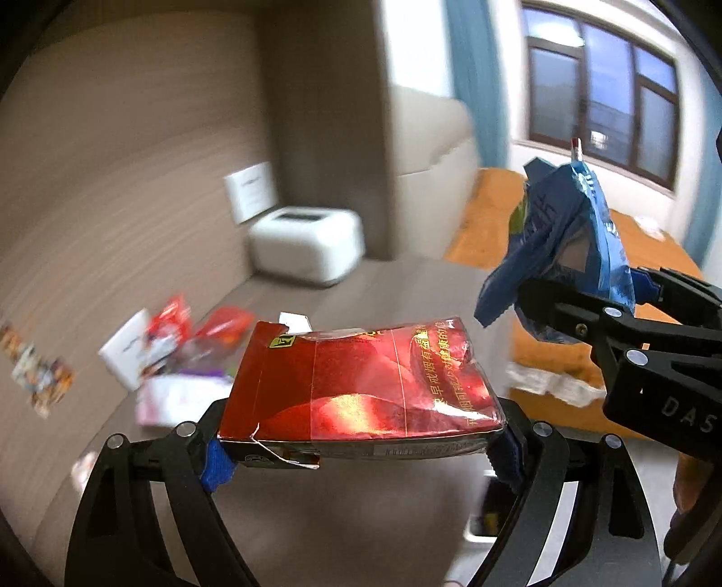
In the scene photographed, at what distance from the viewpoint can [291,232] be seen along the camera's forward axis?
39.6cm

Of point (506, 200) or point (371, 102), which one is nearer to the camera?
point (371, 102)

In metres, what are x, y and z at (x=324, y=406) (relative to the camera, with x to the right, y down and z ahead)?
(-0.011, 0.030, 0.077)

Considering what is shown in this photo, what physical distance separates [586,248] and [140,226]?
41.5cm

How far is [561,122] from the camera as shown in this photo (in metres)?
1.44

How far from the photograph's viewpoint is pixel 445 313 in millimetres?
362

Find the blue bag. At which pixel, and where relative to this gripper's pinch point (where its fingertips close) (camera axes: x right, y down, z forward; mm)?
(564, 239), offset (81, -60, -44)

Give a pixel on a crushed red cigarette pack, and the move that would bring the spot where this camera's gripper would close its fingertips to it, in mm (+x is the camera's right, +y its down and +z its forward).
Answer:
(357, 389), offset (-1, -9, -49)

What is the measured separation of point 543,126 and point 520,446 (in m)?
2.55

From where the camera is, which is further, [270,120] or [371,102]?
[270,120]

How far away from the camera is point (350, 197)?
42.7cm

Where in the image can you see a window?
[600, 90]

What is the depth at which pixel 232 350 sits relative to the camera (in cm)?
33.8

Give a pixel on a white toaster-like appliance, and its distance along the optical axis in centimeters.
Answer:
(307,246), 38.7 centimeters

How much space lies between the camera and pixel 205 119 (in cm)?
28.8

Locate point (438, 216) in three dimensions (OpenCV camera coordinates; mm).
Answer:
(233, -261, 789)

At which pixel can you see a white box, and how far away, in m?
(180, 400), 0.201 m

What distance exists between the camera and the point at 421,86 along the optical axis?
1.03 meters

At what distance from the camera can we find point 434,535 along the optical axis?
159 millimetres

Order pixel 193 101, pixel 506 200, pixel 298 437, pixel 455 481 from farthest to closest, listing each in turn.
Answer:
pixel 506 200, pixel 193 101, pixel 455 481, pixel 298 437

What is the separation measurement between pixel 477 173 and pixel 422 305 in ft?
5.26

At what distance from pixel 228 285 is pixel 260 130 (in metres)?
0.27
